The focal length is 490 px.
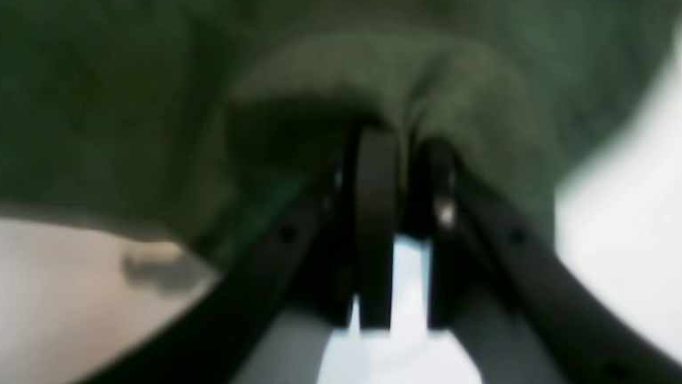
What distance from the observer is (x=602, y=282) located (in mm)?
253

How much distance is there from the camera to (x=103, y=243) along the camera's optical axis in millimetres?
247

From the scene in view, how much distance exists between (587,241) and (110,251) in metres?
0.242

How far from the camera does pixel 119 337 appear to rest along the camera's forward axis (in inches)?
10.30

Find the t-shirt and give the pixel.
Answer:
(98, 35)

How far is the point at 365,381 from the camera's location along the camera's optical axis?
0.267 m

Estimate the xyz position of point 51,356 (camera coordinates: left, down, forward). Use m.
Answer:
(0.145, 0.083, 0.264)

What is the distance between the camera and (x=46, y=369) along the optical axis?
26.7cm

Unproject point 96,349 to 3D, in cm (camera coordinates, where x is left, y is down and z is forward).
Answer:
(12.3, 8.0, 26.3)

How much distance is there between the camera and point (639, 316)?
26.0cm

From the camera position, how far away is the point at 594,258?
24.9 centimetres

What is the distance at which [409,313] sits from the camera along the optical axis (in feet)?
0.830
